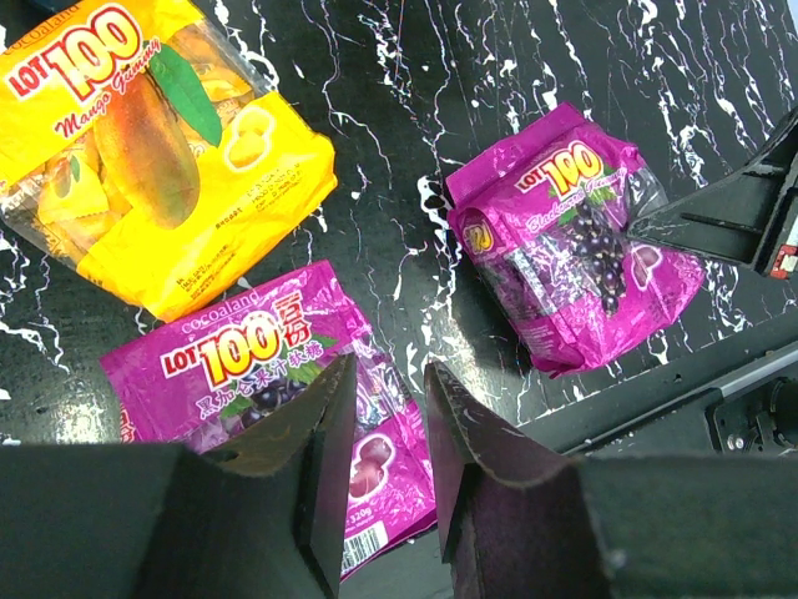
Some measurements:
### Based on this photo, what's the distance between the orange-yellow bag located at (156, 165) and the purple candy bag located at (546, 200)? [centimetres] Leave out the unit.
22.9

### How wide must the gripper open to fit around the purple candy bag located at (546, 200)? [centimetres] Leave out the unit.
14.1

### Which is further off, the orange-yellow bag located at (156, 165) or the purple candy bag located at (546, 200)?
purple candy bag

